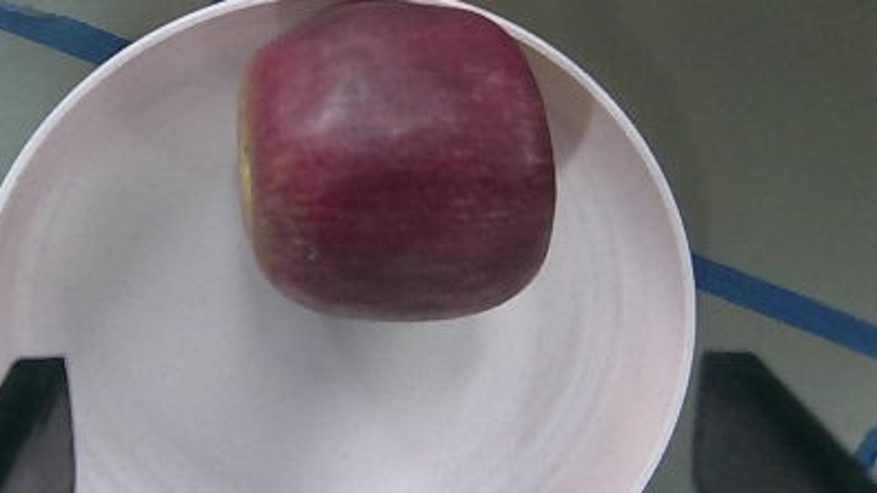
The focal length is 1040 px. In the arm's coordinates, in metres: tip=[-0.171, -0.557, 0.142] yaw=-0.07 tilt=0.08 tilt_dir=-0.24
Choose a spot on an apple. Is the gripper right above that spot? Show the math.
Apple: at (398, 163)
Spot straight below the gripper: (342, 249)
Gap right in the image ~ 0.012 m
Gap up in the image ~ 0.020 m
Image right, in the arm's axes = (cos(yaw), sin(yaw)) = (cos(-0.07), sin(-0.07)) = (0.998, -0.070)
Image up, in the arm's axes = (-sin(yaw), cos(yaw)) = (0.070, 0.998)
Move = gap right * image right + gap up * image up = 0.012 * (0.998, -0.070) + 0.020 * (0.070, 0.998) = (0.013, 0.019) m
Target = tip + move = (-0.171, -0.557) + (0.013, 0.019) = (-0.158, -0.538) m
Length of the move = sqrt(0.013**2 + 0.019**2) = 0.023 m
Lined up (within 0.02 m)? 0.023 >= 0.02, so no
